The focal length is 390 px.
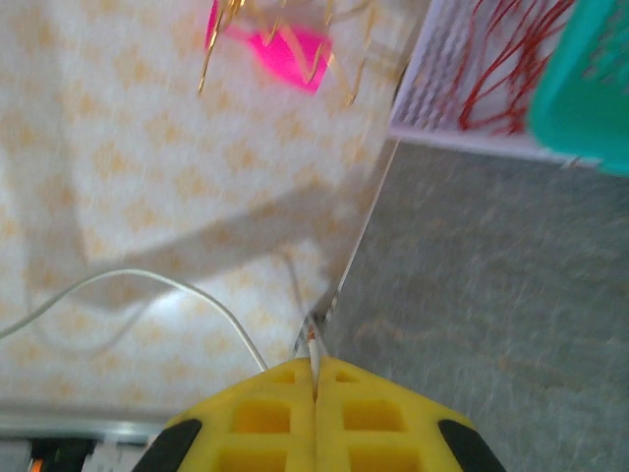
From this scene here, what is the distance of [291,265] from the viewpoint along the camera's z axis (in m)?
0.72

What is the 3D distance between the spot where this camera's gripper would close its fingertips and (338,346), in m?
0.55

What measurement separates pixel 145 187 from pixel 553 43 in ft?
1.86

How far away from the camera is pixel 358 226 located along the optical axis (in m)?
0.73

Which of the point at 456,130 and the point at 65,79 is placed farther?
the point at 65,79

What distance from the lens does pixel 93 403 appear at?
0.71 meters

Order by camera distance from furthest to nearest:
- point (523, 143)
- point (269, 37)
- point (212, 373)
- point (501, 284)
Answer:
point (212, 373)
point (269, 37)
point (501, 284)
point (523, 143)

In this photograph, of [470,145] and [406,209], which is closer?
[470,145]

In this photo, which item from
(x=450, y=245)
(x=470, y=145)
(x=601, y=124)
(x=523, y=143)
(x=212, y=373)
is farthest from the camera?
(x=212, y=373)

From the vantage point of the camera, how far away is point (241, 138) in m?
0.62

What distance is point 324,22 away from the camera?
1.953 ft

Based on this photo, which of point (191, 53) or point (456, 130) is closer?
point (456, 130)

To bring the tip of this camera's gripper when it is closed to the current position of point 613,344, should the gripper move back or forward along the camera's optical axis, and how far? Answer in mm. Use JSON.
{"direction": "forward", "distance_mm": 168}

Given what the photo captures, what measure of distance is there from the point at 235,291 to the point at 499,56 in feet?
1.80

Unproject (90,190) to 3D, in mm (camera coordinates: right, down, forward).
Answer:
(-352, -66, 589)

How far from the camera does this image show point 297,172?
2.187 ft

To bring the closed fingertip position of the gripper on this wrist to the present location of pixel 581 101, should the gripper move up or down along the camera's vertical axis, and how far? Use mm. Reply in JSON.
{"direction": "up", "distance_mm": 115}

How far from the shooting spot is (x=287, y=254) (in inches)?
28.07

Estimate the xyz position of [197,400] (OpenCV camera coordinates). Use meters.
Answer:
(-0.244, 0.338, 0.769)

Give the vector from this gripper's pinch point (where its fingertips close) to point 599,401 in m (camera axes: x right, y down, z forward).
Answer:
(0.192, 0.081, 0.168)

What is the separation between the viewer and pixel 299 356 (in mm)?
756

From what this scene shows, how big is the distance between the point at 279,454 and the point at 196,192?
0.62 m

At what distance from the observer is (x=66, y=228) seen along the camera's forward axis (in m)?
0.60

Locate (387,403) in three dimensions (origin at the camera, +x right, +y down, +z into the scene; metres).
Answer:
(0.013, 0.031, 0.070)

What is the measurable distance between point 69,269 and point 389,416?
0.69m

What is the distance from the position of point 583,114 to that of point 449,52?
10.50 inches

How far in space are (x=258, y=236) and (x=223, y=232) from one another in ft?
0.20
